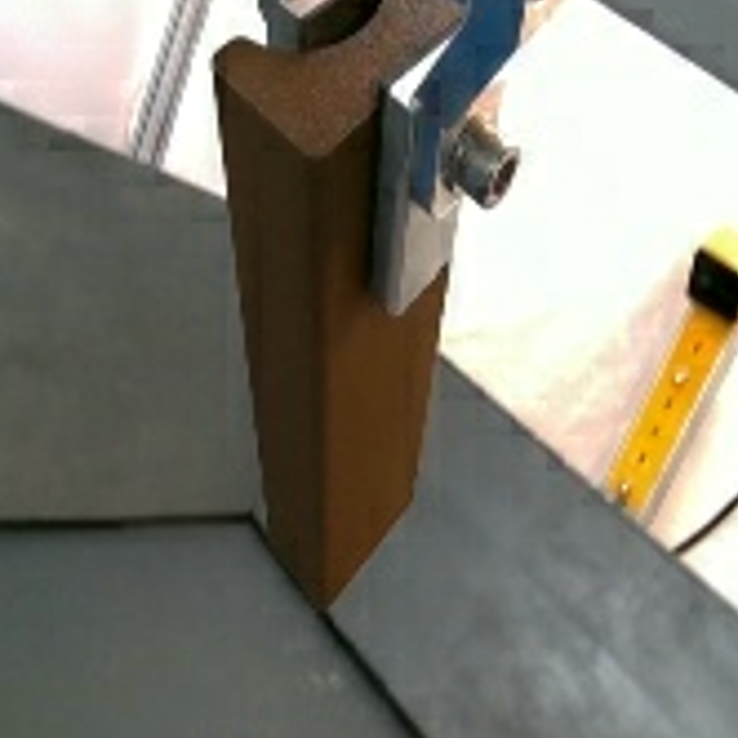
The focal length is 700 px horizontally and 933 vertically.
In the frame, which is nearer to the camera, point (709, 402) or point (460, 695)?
point (460, 695)

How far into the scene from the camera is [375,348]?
0.17 metres

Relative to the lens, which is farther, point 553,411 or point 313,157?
point 553,411

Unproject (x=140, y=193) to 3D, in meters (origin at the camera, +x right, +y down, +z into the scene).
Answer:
(-0.175, -0.101, 0.520)

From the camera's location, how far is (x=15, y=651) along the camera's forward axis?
345mm

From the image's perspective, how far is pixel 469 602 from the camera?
0.51 meters

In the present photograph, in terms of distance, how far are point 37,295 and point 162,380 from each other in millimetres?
103

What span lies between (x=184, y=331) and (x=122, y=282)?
59mm

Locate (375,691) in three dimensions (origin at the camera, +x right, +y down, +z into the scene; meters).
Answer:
(0.004, 0.170, 0.489)

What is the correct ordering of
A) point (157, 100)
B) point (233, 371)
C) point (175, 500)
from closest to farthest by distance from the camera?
point (175, 500) → point (233, 371) → point (157, 100)

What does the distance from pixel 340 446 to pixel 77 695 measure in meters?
0.24

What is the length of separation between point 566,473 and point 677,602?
10.5cm

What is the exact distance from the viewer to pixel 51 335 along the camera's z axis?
1.451ft

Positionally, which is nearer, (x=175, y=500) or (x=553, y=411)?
(x=175, y=500)

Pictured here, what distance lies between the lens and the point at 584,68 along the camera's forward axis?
691mm

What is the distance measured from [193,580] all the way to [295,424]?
12.97 inches

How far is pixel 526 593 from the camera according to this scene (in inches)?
20.00

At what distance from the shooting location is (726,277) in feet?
1.76

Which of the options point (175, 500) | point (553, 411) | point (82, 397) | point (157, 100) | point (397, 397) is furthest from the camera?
point (157, 100)

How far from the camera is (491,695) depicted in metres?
0.47

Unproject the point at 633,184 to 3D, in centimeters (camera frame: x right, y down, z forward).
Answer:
(23.5, -12.4, 63.6)

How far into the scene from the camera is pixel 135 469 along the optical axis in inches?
18.89

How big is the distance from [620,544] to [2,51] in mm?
882
